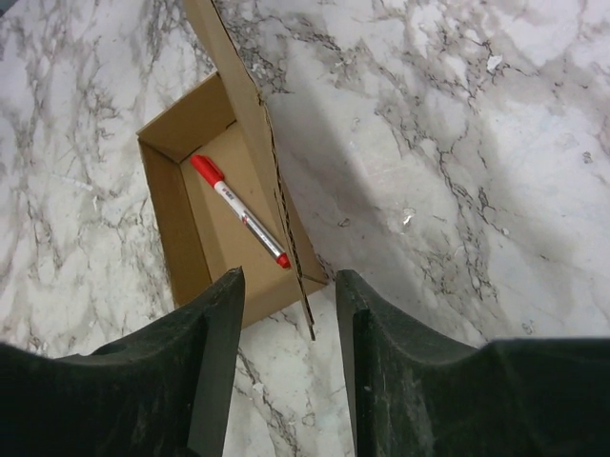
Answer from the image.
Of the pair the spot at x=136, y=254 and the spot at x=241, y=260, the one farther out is the spot at x=136, y=254.
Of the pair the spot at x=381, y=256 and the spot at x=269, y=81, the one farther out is the spot at x=269, y=81.
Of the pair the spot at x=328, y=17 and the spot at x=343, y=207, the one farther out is the spot at x=328, y=17.
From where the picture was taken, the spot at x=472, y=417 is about 4.4 centimetres away.
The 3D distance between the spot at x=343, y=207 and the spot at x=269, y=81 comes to 14.7 centimetres.
